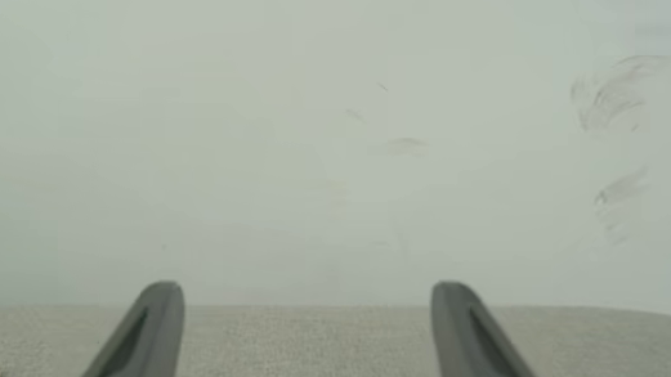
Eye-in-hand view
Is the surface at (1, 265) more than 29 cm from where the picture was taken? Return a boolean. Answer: True
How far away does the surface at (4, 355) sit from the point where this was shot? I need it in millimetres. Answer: 339 mm
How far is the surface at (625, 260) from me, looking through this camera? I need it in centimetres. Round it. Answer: 63 cm
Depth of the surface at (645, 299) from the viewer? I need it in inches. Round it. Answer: 25 in
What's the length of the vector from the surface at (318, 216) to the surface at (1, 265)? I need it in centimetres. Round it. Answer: 31 cm
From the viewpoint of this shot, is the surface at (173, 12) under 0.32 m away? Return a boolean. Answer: False
